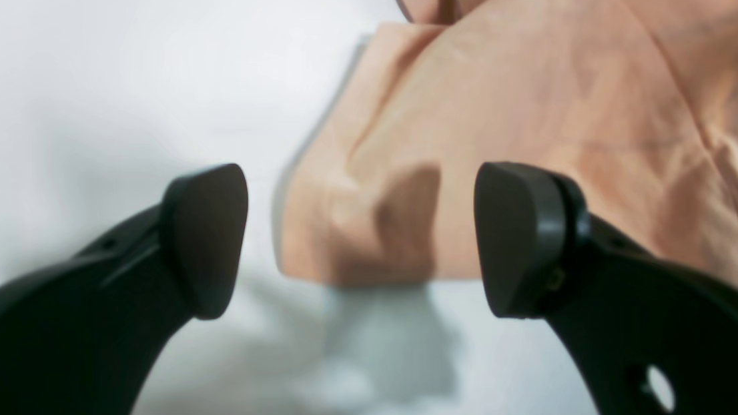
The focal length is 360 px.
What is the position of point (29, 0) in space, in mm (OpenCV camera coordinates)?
(-175, -107, 184)

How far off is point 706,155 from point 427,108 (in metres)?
0.139

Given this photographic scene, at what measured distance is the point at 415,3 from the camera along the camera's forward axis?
0.601ft

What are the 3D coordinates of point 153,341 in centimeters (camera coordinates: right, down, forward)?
(-4.4, 2.7, 7.3)

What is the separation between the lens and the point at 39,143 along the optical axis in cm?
15.9

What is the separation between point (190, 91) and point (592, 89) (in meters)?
0.189

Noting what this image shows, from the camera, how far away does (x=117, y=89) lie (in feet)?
0.556

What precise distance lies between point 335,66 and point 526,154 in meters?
0.100

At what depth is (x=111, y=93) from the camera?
168 millimetres

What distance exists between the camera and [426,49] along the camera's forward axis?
0.169 metres

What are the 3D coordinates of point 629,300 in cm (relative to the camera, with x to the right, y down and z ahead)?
(4.6, 1.6, 6.3)

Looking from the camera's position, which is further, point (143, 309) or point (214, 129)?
point (214, 129)

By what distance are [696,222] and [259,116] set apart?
0.213 m

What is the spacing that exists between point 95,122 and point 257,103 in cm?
7.2

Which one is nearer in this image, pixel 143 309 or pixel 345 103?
pixel 143 309

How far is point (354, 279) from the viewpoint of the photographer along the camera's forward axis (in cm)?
14.4

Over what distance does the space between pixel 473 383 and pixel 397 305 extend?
0.132 feet

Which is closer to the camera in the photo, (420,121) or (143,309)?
(143,309)

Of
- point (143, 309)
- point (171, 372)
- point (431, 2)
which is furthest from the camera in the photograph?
point (431, 2)

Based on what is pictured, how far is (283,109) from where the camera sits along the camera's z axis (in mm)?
169

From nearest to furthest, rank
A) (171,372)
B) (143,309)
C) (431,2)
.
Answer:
(143,309)
(171,372)
(431,2)

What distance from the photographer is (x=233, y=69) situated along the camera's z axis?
175mm

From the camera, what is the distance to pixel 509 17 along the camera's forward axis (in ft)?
0.536
